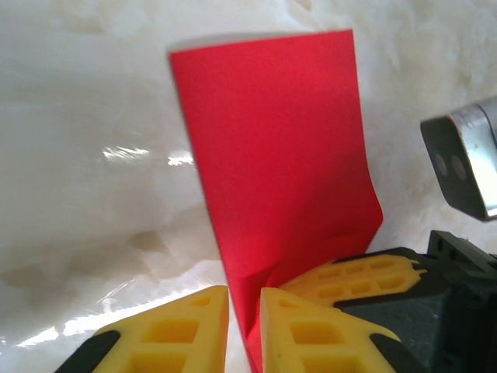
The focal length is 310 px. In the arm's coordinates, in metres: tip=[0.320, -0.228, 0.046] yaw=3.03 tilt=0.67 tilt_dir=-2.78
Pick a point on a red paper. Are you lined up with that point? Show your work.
Red paper: at (272, 108)
Going straight down, the gripper lands at: (197, 263)
Offset right in the image ≈ 0.035 m
Offset up in the image ≈ 0.061 m
Image right, in the arm's axes = (cos(yaw), sin(yaw)) = (cos(3.03), sin(3.03)) = (-0.994, 0.111)
Image up, in the arm's axes = (-sin(yaw), cos(yaw)) = (-0.111, -0.994)
Move = offset right × image right + offset up × image up = 0.035 × (-0.994, 0.111) + 0.061 × (-0.111, -0.994) = (-0.042, -0.057) m
Goal = tip + move = (0.320, -0.228) + (-0.042, -0.057) = (0.278, -0.285) m
Distance to move = √((-0.042)² + (-0.057)²) = 0.071 m
Lined up (within 0.02 m)? 0.071 ≥ 0.02, so no
